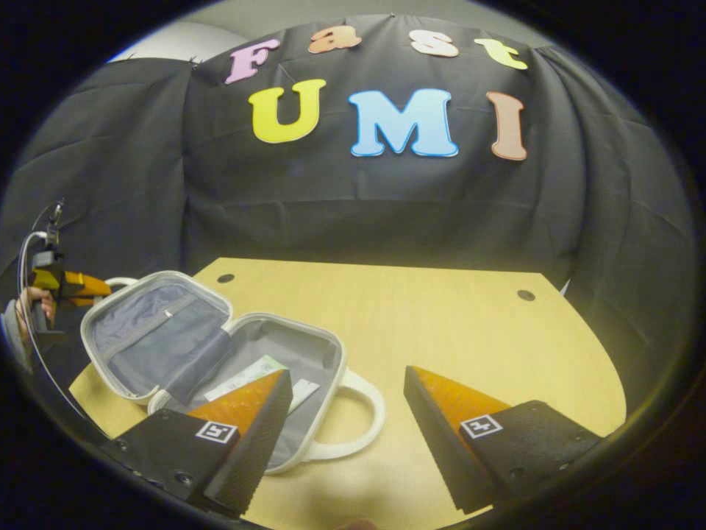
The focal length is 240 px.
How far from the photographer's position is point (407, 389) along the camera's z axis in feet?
0.424

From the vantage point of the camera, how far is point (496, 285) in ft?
1.890

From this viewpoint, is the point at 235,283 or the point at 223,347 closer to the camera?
the point at 223,347

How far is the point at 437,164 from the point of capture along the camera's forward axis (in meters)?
0.672

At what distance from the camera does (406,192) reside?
28.77 inches

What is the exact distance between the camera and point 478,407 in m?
0.080

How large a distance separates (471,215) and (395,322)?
0.513 m

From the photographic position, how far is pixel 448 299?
1.753ft

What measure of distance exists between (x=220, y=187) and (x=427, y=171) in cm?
82.1

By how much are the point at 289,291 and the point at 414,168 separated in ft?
1.888

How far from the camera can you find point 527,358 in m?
0.336

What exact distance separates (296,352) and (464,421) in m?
0.355

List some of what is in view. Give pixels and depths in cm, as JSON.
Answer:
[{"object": "small white suitcase", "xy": [326, 346], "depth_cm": 34.7}, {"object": "wooden table", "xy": [462, 332], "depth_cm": 42.9}]

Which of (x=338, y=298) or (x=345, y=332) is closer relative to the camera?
(x=345, y=332)

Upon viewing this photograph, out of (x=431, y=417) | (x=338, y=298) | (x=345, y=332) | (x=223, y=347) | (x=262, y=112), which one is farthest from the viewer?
(x=262, y=112)

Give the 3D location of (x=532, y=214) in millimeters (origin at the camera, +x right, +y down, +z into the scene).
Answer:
(644, -210, 649)

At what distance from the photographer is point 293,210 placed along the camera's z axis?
83.1cm

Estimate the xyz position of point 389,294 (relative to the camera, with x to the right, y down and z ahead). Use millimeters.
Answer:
(89, 80, 566)
